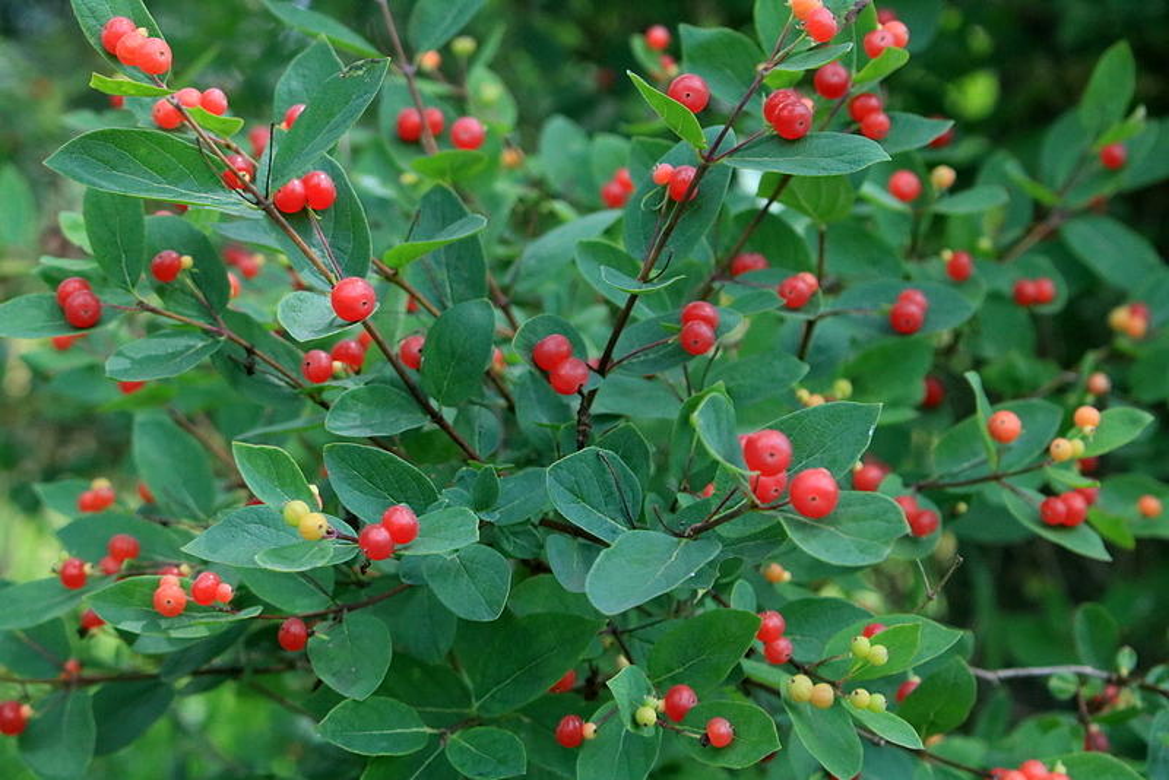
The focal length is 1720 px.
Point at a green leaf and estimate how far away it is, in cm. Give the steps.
Pixel: (142, 167)
Edge pixels: (57, 149), (241, 202)
Size in the image = sqrt((241 - 57)^2 + (202 - 149)^2) = 191 px
Real size: about 3.7 cm
Depth = focal length * real size / size in the image = 1720 * 3.7 / 191 = 33.3 cm
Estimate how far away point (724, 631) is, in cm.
34.3
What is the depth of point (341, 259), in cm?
35.7
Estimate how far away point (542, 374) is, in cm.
37.3
